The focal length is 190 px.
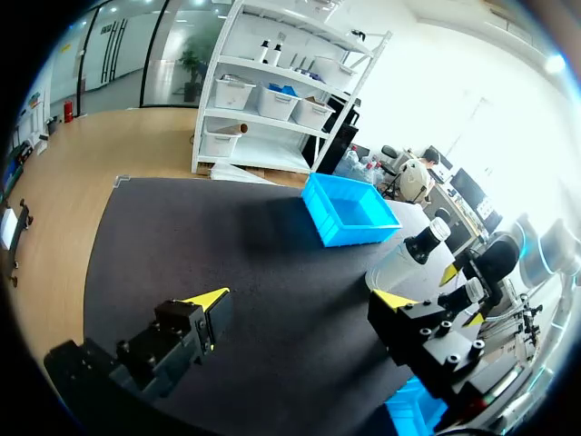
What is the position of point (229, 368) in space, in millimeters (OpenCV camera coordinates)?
(-90, 188, 180)

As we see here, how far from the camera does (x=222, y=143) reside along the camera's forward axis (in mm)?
1331

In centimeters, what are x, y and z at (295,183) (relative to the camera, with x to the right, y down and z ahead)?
(-3.5, -36.5, 182.4)

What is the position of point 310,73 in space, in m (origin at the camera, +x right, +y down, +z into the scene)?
(0.084, -1.148, 1.149)

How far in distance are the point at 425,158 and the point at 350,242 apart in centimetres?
227.8

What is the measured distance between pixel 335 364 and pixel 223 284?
21.3 cm

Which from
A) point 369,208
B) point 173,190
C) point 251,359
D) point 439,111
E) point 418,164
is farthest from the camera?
point 439,111

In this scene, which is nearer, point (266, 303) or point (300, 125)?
point (266, 303)

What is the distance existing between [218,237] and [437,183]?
2.462 m

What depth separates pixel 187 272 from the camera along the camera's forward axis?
0.244 meters

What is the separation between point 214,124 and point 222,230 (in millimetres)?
1517

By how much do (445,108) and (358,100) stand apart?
162.5 cm

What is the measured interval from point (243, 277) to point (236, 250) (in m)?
0.051

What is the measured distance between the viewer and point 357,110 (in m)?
1.865

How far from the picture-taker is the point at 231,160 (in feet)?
4.770

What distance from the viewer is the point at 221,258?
286 mm

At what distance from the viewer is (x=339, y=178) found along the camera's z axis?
0.477 metres

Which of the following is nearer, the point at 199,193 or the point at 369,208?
the point at 199,193

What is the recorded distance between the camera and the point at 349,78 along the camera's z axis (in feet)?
3.775

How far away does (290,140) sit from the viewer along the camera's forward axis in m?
1.923

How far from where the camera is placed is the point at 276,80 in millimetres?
1375

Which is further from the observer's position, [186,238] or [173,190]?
[173,190]

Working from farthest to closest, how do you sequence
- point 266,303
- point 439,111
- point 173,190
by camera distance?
1. point 439,111
2. point 173,190
3. point 266,303
